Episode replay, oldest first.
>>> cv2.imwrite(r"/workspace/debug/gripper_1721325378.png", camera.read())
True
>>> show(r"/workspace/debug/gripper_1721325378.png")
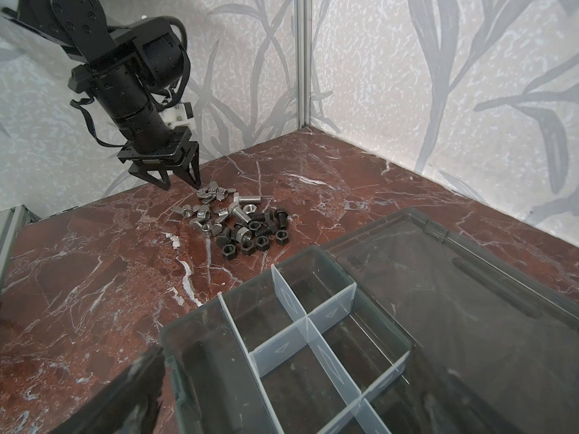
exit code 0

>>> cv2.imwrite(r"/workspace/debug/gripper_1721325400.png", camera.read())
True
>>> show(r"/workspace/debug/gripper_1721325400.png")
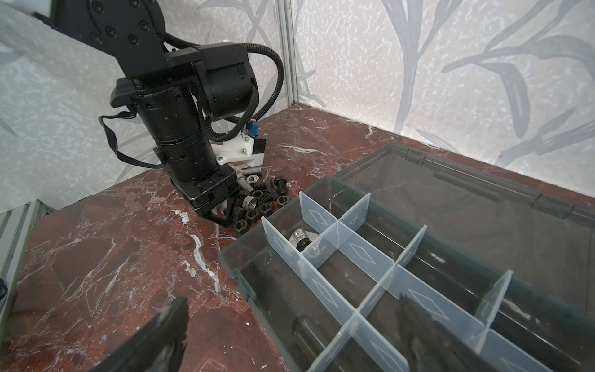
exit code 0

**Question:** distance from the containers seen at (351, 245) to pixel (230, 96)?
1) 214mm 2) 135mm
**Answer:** 1

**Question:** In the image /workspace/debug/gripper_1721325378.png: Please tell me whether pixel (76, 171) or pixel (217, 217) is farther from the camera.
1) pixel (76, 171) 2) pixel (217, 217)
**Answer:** 1

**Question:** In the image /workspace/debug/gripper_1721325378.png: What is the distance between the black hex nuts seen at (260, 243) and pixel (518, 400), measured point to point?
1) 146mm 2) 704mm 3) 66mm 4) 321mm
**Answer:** 4

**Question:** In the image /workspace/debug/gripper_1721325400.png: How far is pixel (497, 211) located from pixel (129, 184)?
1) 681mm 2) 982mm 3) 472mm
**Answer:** 1

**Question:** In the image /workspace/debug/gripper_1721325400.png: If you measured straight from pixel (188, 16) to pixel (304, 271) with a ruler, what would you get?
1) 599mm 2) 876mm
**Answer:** 1

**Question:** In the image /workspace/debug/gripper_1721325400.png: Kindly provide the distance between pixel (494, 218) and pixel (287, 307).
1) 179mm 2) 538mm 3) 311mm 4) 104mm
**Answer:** 3

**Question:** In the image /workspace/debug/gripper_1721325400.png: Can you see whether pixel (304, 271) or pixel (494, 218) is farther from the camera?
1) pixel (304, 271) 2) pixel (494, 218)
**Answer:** 2

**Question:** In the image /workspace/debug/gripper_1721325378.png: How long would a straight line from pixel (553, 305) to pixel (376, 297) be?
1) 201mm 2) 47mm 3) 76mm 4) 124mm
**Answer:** 1

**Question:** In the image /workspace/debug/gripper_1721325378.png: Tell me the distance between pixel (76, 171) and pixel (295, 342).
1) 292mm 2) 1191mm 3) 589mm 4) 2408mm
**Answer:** 3

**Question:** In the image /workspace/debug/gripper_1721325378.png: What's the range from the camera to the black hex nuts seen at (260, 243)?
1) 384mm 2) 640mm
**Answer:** 1

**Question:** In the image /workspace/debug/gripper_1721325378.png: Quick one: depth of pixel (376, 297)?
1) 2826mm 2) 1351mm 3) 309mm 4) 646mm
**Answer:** 3

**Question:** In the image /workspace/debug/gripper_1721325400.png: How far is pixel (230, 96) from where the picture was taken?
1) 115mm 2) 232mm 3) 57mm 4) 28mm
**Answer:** 2

